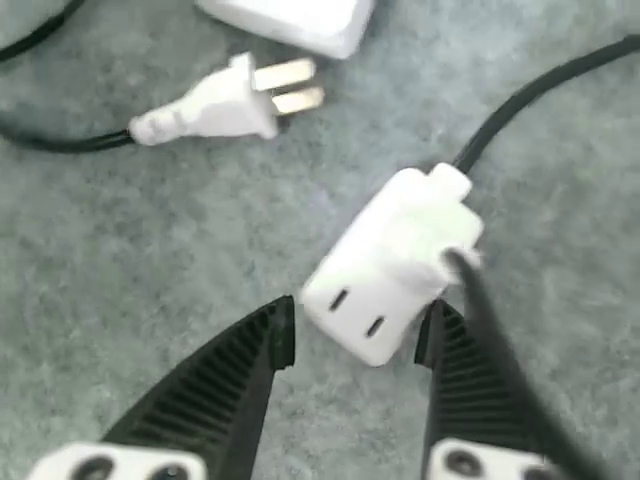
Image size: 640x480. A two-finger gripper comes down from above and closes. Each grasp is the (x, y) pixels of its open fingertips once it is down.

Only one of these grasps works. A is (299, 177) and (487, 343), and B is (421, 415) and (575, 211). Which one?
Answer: A

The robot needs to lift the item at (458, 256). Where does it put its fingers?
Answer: [[321, 199], [472, 317]]

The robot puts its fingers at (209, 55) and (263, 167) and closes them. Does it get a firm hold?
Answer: Yes

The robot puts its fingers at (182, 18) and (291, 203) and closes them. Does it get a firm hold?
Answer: Yes

